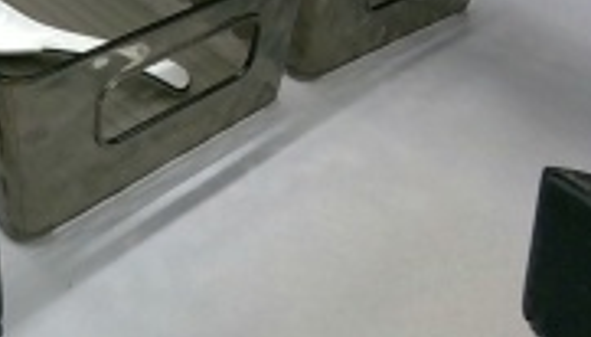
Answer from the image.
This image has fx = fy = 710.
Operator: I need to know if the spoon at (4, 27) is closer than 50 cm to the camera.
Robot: Yep
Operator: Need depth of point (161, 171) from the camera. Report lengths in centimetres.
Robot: 29.4 cm
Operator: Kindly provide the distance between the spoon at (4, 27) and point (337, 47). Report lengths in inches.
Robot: 6.4 in
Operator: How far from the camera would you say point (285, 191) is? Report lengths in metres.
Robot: 0.301 m
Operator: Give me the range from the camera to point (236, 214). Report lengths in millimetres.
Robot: 286 mm
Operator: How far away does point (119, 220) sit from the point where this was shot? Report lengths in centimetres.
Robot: 27.0 cm
